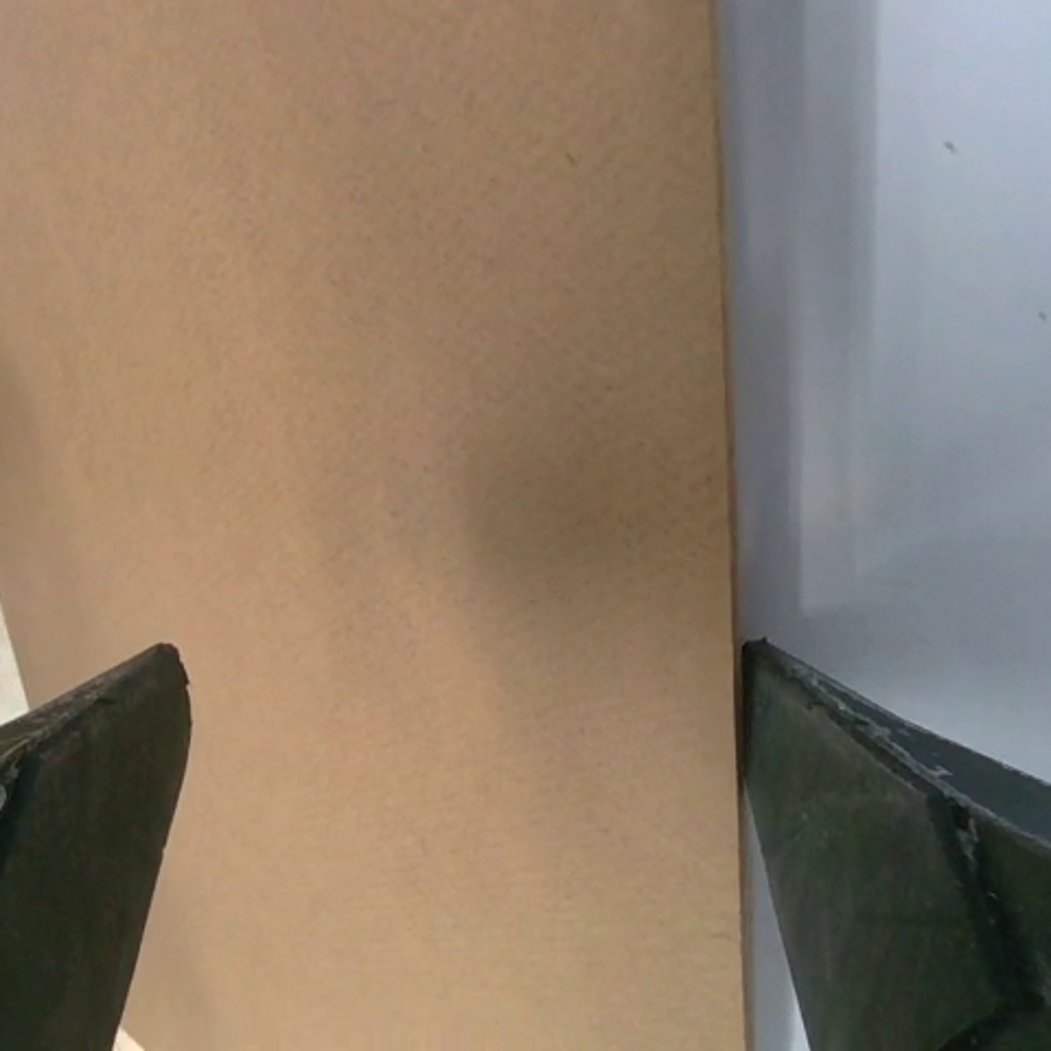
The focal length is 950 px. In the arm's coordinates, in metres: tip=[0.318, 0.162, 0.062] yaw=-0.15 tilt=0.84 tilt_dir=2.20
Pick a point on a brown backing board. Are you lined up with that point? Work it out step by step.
Brown backing board: pixel (309, 235)
Going straight down, the gripper lands at: (559, 609)
Offset right in the picture ≈ -0.059 m
Offset up in the picture ≈ 0.064 m
Picture right, in the arm's axes = (cos(yaw), sin(yaw)) = (cos(-0.15), sin(-0.15)) = (0.989, -0.149)
Picture up, in the arm's axes = (-sin(yaw), cos(yaw)) = (0.149, 0.989)
Move = offset right × picture right + offset up × picture up = -0.059 × (0.989, -0.149) + 0.064 × (0.149, 0.989) = (-0.049, 0.072) m
Target = tip + move = (0.318, 0.162) + (-0.049, 0.072) = (0.269, 0.234) m
Distance to move = √((-0.049)² + 0.072²) = 0.087 m
Lined up (within 0.02 m)? 0.087 ≥ 0.02, so no
